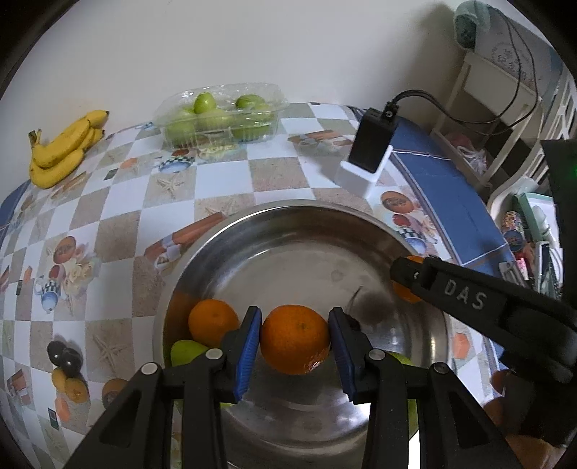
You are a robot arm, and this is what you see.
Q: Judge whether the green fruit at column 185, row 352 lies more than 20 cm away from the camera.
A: No
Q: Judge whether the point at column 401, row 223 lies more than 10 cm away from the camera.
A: Yes
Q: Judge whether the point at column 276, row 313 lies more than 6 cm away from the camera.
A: Yes
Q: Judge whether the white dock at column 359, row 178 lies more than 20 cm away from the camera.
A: Yes
